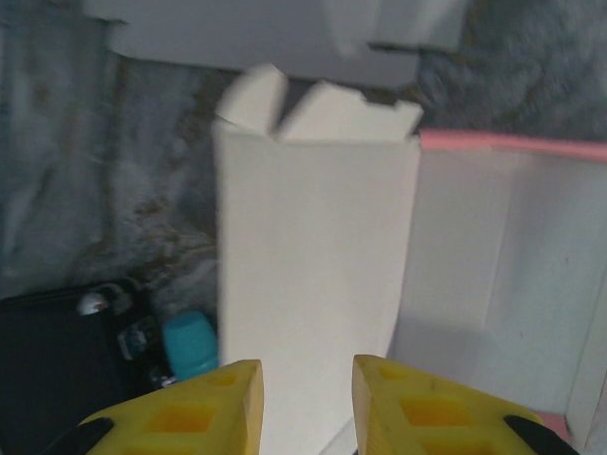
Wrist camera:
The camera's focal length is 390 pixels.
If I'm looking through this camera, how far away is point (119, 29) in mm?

Estimated at 321 millimetres.

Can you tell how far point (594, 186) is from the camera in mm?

Approximately 245 millimetres.

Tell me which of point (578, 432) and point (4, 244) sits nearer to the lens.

Point (578, 432), by the look of it.

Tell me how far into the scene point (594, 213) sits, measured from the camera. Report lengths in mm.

Somewhere near 248 millimetres.

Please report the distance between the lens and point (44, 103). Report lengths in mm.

Approximately 375 millimetres.

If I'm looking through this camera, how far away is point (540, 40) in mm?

Close to 238 millimetres.

